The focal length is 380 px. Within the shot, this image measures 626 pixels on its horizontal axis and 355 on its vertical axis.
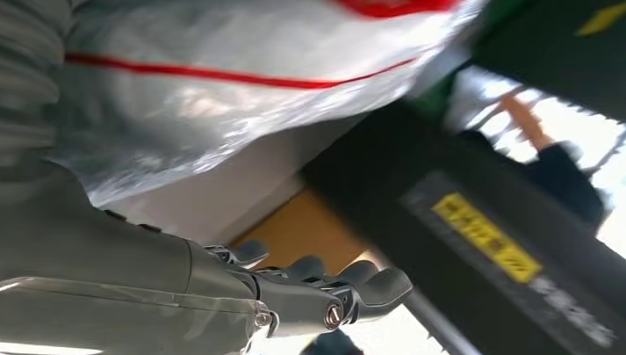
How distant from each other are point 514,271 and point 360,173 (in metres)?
0.155

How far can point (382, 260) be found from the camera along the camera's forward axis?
333 mm

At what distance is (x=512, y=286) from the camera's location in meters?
0.304

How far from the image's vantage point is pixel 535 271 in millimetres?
307

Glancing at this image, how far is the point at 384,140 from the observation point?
14.92 inches

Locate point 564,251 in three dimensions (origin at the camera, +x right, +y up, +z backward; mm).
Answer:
(206, -61, -310)

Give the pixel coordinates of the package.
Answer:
(247,72)

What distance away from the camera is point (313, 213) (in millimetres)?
403

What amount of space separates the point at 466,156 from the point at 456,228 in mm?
72

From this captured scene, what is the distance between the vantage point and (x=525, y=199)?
1.094 ft

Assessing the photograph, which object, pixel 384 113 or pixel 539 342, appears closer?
pixel 539 342

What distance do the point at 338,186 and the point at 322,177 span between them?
0.019 metres

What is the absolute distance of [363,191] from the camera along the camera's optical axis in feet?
1.178

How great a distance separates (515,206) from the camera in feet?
1.091

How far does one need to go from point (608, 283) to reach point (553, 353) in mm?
72

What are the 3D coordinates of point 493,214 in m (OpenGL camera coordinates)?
(0.158, -0.033, -0.331)
